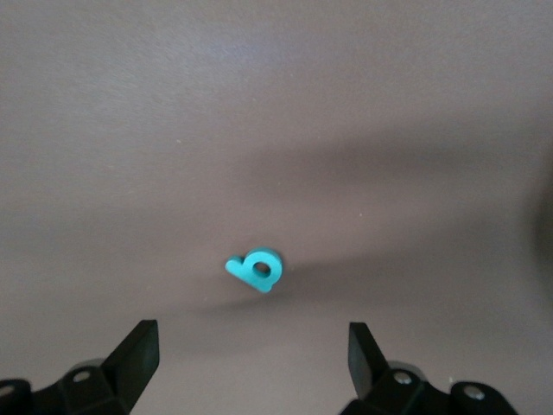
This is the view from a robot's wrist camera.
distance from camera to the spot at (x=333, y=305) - 0.216 meters
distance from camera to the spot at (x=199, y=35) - 0.177 meters
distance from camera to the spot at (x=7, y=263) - 0.222 meters
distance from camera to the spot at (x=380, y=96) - 0.180 meters
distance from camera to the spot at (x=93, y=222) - 0.210 meters
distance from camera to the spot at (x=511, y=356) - 0.219 meters
